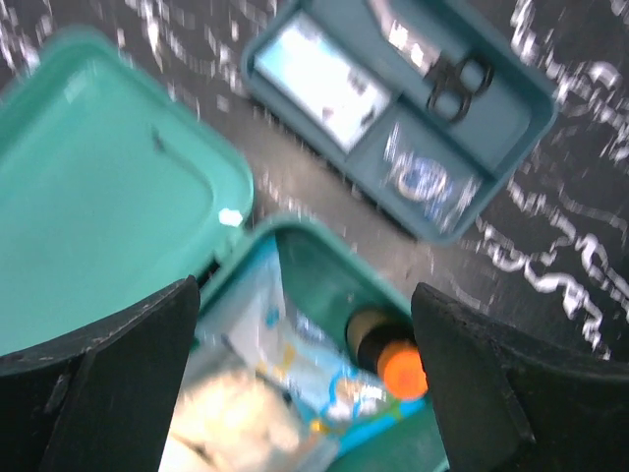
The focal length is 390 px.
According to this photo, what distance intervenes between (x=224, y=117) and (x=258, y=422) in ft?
0.751

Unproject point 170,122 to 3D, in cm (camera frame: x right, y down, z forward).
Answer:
(-7.8, -6.6, 21.9)

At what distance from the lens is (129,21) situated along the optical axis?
305 mm

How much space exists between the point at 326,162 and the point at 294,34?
4.07 inches

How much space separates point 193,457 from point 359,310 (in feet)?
0.519

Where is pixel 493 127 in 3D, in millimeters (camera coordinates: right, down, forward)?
(157, -94, 323)

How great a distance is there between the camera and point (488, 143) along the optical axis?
0.323 m

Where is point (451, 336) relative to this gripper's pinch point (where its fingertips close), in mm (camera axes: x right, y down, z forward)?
(42, 8, -43)

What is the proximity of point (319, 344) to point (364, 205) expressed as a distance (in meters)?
0.121

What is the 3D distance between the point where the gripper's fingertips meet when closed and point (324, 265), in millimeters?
168

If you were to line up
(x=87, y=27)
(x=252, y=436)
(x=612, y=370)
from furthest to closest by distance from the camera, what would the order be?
1. (x=87, y=27)
2. (x=252, y=436)
3. (x=612, y=370)

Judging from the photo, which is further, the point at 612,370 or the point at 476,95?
the point at 476,95

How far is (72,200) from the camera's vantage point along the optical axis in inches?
9.17

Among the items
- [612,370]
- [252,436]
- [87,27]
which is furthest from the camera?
[87,27]

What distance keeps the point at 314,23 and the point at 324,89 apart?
0.059m

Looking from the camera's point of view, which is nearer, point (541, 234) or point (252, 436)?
point (252, 436)

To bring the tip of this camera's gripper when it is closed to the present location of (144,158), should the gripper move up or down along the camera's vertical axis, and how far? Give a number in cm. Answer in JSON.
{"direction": "up", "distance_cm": 6.6}

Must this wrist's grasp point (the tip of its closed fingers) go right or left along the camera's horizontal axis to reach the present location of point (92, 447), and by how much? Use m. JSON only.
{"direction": "left", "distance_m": 0.042}

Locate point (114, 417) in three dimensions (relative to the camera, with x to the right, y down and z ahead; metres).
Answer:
(-0.044, 0.040, 0.086)

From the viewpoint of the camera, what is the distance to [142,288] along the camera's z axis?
0.208 metres

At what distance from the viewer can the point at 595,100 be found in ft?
1.081

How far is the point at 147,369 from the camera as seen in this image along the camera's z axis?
10.4 centimetres

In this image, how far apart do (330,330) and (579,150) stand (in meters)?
0.265

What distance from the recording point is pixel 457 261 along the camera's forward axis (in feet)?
1.070

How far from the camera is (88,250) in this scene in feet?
0.749

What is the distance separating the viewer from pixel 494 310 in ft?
1.081
